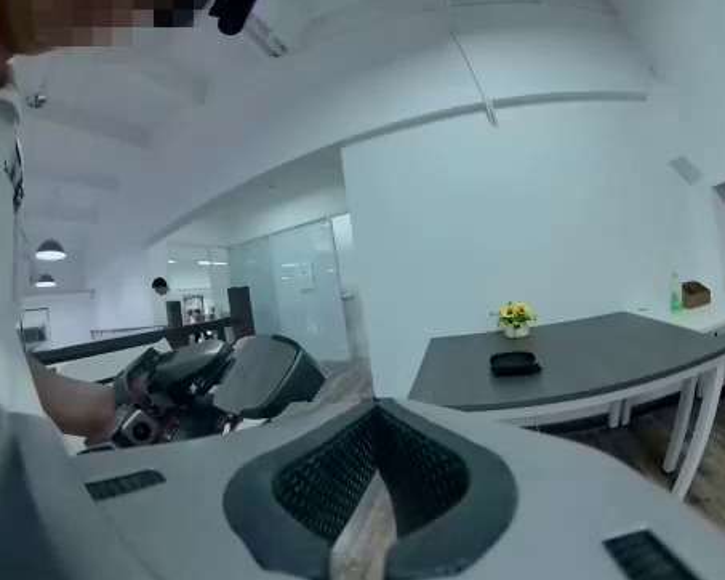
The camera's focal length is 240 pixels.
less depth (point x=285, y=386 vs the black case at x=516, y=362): point x=285, y=386
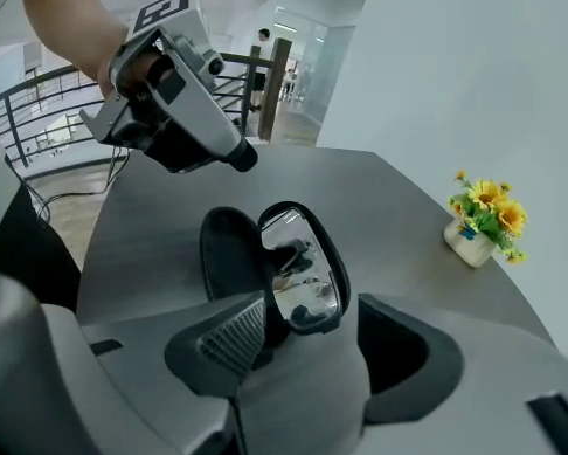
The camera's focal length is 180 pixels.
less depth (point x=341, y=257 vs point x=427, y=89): point x=341, y=257
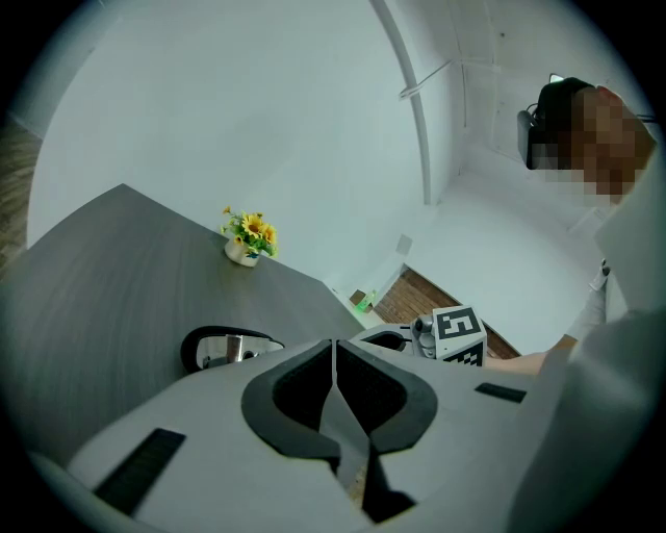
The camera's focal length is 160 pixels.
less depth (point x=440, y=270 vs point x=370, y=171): point x=370, y=171
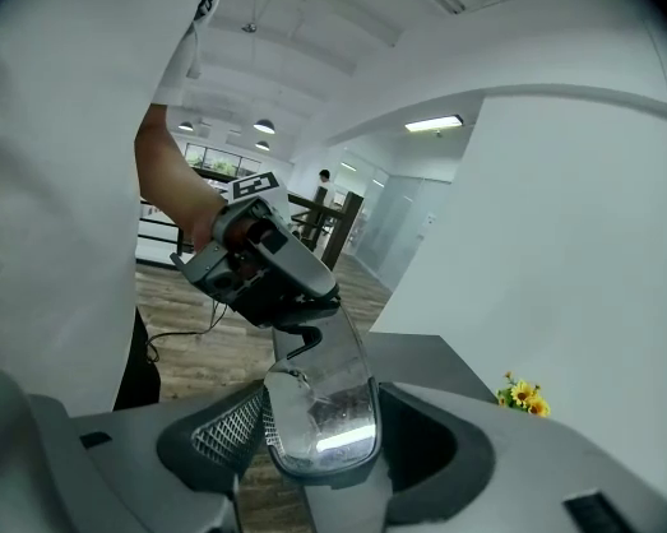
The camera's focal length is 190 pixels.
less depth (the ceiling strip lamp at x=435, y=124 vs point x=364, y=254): the ceiling strip lamp at x=435, y=124
